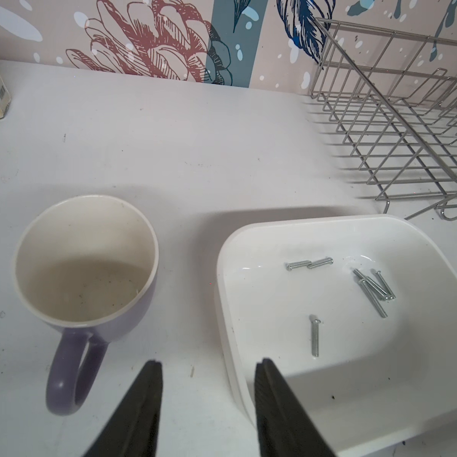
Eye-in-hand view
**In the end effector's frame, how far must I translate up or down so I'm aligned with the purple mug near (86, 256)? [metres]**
down by 0.033 m

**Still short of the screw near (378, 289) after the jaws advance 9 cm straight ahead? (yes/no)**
yes

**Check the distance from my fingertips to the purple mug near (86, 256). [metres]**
~0.162 m

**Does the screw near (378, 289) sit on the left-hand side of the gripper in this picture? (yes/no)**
no

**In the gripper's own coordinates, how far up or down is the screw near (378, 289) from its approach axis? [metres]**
down by 0.112 m

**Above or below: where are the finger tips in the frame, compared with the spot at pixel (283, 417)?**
above

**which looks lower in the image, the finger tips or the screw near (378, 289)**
the finger tips

